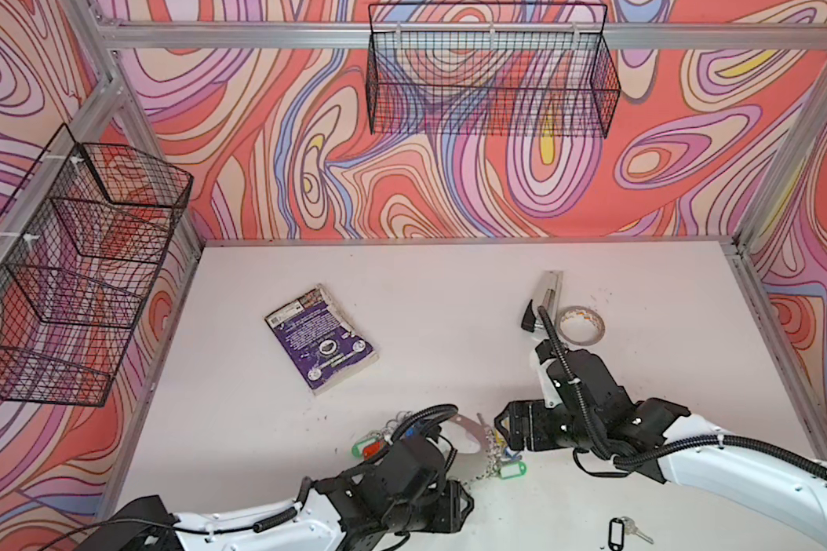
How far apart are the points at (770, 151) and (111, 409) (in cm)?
130.3
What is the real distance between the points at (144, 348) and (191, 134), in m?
0.408
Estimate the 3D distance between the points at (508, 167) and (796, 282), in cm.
60.2
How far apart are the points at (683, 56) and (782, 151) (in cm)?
31.0
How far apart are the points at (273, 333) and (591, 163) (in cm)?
70.1
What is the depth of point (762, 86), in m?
1.023
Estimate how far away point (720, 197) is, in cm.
121.7
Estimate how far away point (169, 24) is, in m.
0.919
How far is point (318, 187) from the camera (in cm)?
117.8
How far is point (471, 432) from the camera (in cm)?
95.7
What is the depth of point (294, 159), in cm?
112.7
